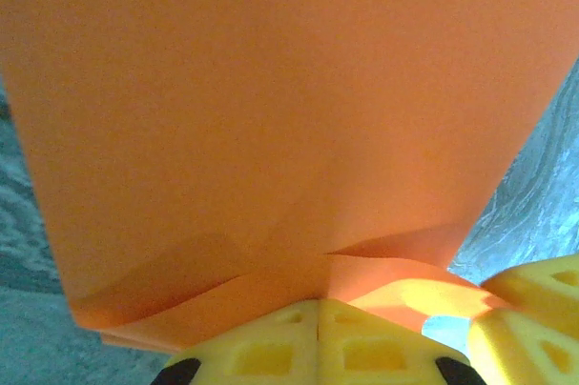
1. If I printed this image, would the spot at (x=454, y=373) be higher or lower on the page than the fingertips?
lower
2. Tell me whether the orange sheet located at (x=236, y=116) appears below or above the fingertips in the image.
above
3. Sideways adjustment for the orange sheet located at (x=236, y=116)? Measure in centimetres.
left 1.1 cm
